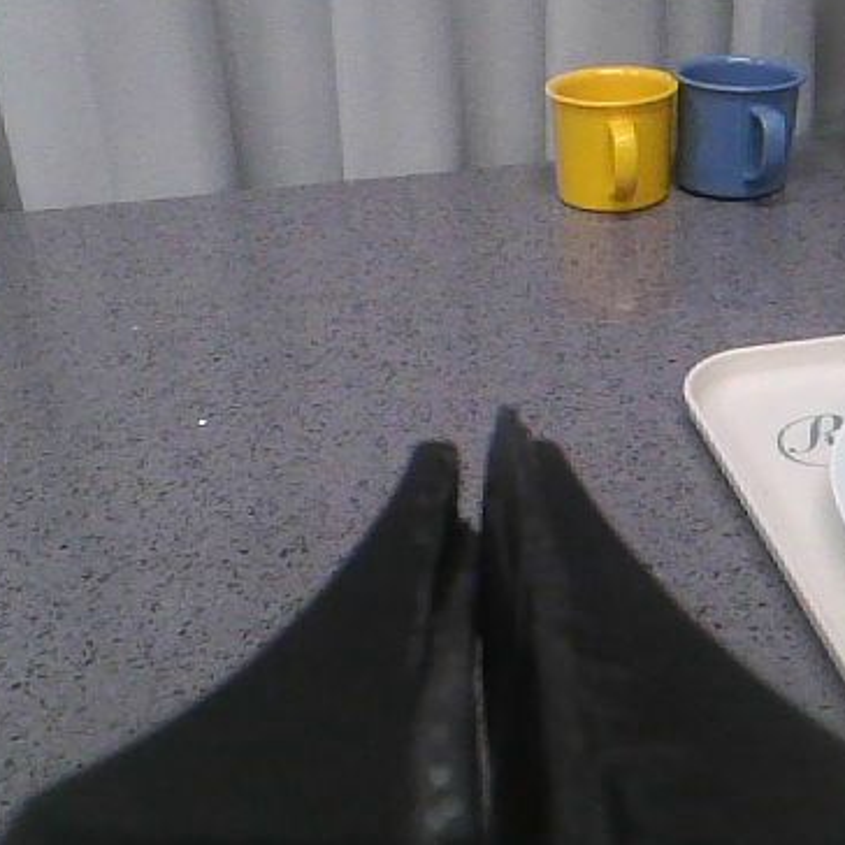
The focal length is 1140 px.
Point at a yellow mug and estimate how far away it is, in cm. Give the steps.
Pixel: (616, 110)
Edge pixels: (555, 138), (672, 138)
Size in pixels = 672 - 555 = 117 px
Actual size ≈ 6.6 cm
Depth = focal length · actual size / size in pixels = 1140 · 6.6 / 117 = 64.3 cm
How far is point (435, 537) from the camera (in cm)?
9.7
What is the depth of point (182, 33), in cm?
67.9
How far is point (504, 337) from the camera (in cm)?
52.7
